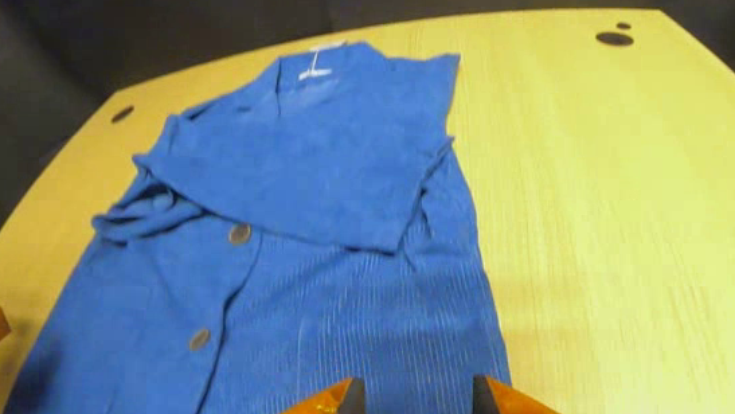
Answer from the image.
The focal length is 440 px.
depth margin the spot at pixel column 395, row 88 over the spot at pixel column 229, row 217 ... 12.7 centimeters
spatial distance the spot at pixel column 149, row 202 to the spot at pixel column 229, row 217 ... 10.9 centimeters
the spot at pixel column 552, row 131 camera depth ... 37.4 centimeters
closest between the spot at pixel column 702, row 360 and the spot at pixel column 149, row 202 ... the spot at pixel column 702, row 360
